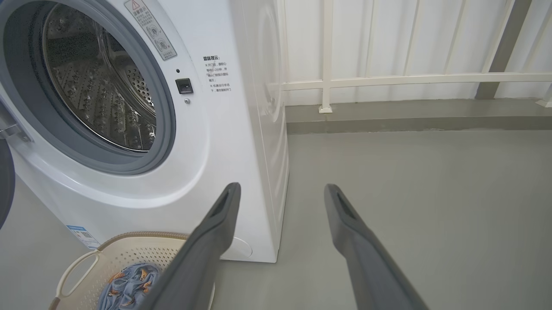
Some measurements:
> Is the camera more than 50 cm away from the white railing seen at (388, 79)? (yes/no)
Yes.
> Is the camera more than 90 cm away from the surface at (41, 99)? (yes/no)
No.
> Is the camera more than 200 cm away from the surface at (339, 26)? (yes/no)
No.
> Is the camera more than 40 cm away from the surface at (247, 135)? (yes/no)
No.
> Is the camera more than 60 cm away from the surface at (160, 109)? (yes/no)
No.
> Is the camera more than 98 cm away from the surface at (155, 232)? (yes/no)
No.
